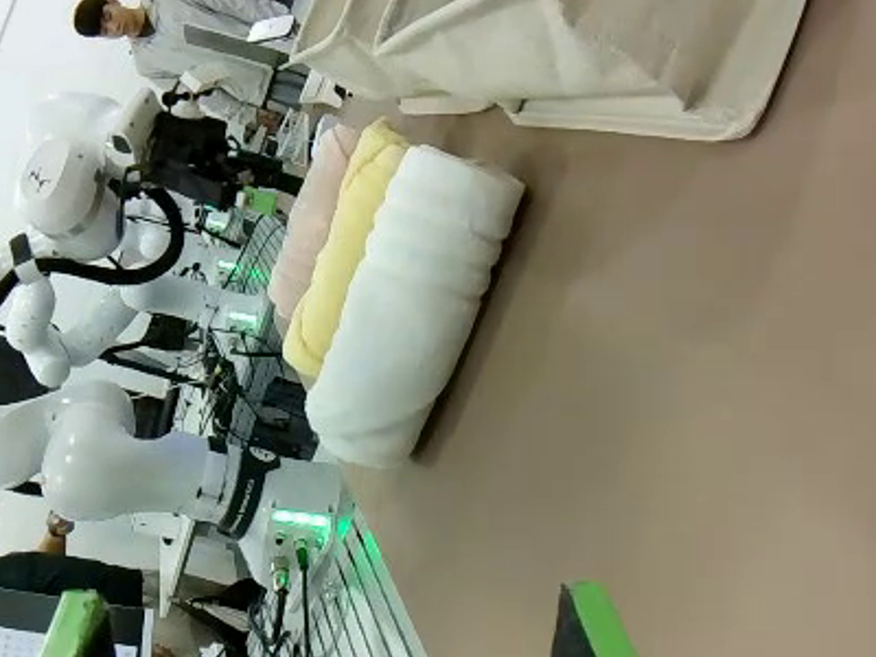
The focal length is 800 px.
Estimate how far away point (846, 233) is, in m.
0.244
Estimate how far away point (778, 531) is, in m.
0.244
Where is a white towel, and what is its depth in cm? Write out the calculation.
Position in the image: (445, 215)
Edges: (351, 460), (467, 162)
Span in pixels = sqrt((467 - 351)**2 + (460 - 162)**2) = 320 px
Physical span ~ 20.5 cm
Distance from the camera = focal length * physical span / span in pixels = 800 * 20.5 / 320 = 51.2 cm
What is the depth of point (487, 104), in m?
0.599
